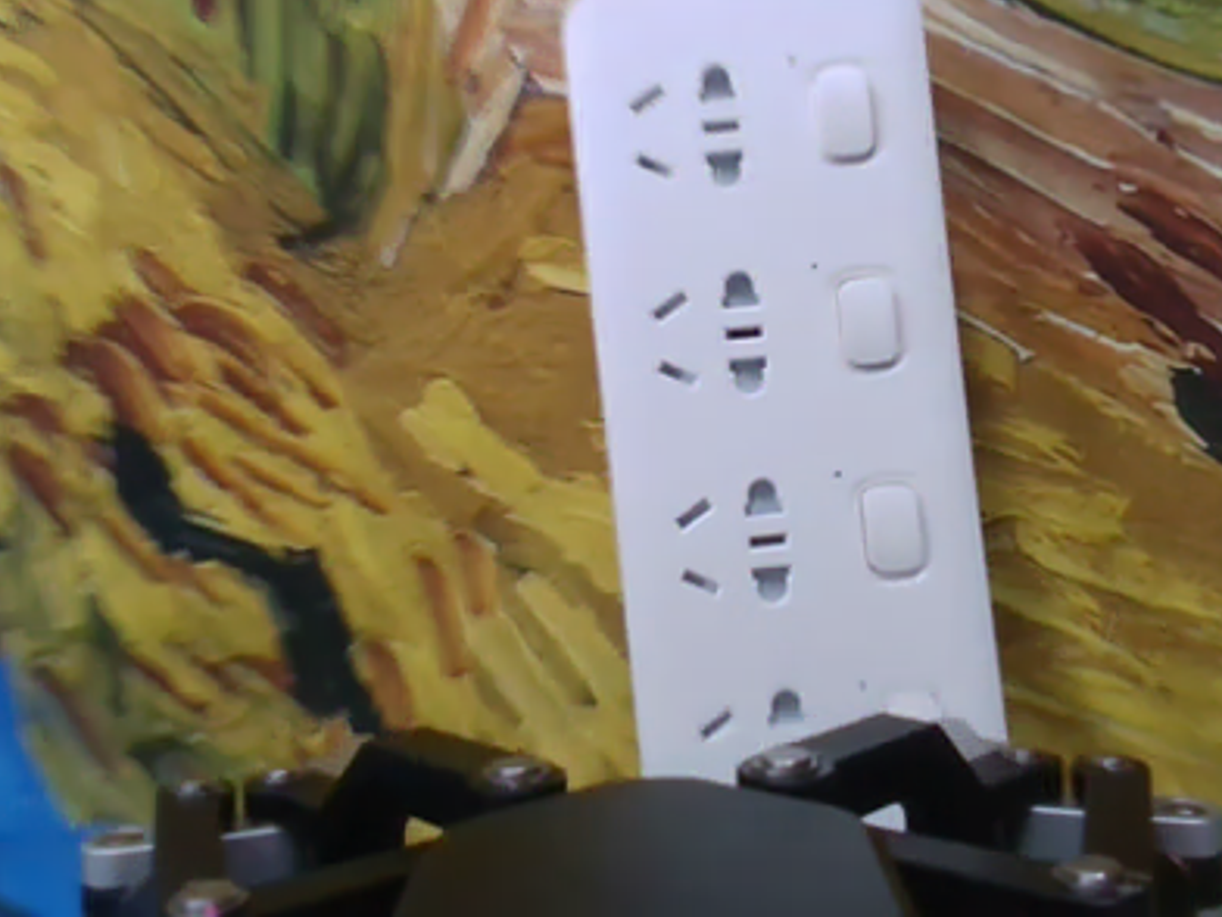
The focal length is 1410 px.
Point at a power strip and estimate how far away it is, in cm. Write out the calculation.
Pixel: (774, 313)
Opposite edges: (603, 383), (956, 344)
Size in the image = √((956 − 603)² + (383 − 344)²) = 355 px
Real size ≈ 7.1 cm
Distance from the camera = focal length × real size / size in the image = 1410 × 7.1 / 355 = 28.2 cm
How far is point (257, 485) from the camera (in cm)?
30.6
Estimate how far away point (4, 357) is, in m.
0.306
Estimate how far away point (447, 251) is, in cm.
30.8
